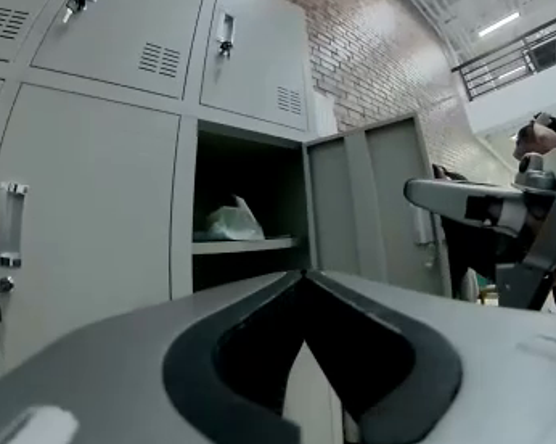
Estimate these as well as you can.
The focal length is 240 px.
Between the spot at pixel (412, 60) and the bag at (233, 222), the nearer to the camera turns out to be the bag at (233, 222).
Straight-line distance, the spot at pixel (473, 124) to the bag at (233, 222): 471.9 cm.
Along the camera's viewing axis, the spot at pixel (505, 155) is 362.1 cm out.
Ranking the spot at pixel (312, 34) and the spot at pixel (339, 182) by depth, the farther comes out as the spot at pixel (312, 34).
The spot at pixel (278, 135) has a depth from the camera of 48.4 cm.
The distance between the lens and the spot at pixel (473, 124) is 322.7 cm.
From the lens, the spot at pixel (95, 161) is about 29.9 cm away.
